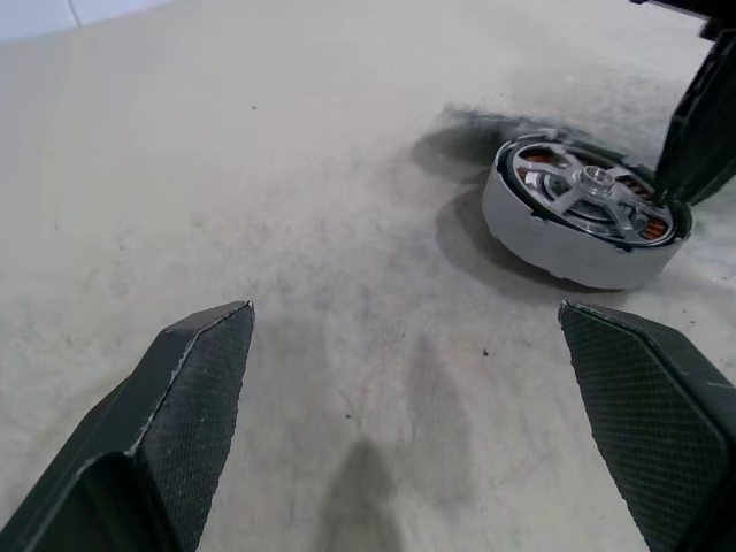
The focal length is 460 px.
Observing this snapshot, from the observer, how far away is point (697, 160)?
189mm

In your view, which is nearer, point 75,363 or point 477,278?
point 75,363

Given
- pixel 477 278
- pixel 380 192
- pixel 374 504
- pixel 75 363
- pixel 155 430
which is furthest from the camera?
pixel 380 192

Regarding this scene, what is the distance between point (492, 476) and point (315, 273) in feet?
0.390

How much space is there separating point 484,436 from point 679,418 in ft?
0.350

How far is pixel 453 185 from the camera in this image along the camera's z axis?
268 millimetres

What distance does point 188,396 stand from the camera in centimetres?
6.9

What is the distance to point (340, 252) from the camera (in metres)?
0.233

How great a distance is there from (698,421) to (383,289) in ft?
0.521

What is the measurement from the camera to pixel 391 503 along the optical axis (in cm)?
15.0

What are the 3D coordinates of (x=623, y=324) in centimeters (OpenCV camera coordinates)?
(4.5, 0.8, 8.1)

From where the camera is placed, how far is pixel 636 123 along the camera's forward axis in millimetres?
322

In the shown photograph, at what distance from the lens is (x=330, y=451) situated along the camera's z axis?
0.531 ft

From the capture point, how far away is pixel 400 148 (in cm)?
30.1

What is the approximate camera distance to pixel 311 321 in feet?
0.663

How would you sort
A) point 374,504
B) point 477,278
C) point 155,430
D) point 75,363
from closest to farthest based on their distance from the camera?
1. point 155,430
2. point 374,504
3. point 75,363
4. point 477,278

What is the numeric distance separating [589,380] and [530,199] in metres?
0.126

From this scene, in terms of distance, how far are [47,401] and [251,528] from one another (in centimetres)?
9.4

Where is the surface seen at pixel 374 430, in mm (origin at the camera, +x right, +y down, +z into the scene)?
(2, 54, 167)

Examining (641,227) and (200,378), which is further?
(641,227)

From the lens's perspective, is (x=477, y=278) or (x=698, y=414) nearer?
(x=698, y=414)

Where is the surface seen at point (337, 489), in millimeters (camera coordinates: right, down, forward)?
(-10, 69, 152)

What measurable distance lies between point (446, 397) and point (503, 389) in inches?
0.89
